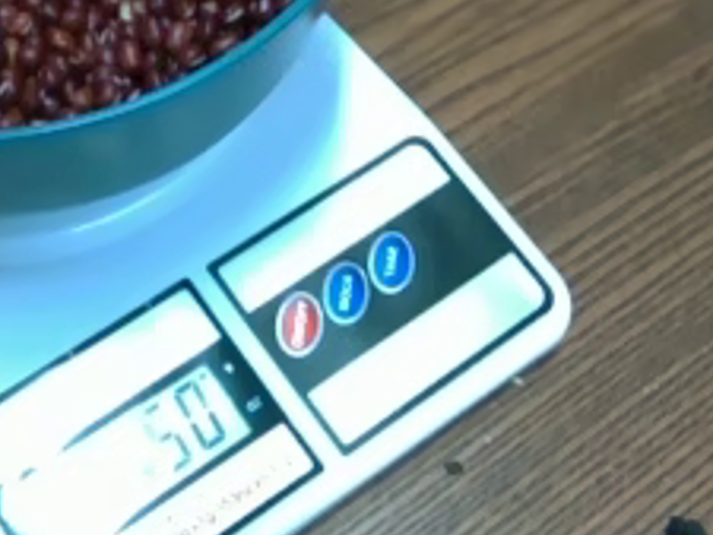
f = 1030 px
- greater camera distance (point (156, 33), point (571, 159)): Point (571, 159)
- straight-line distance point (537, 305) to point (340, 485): 68 millimetres
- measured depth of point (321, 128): 272 millimetres
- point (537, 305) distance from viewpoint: 267 millimetres
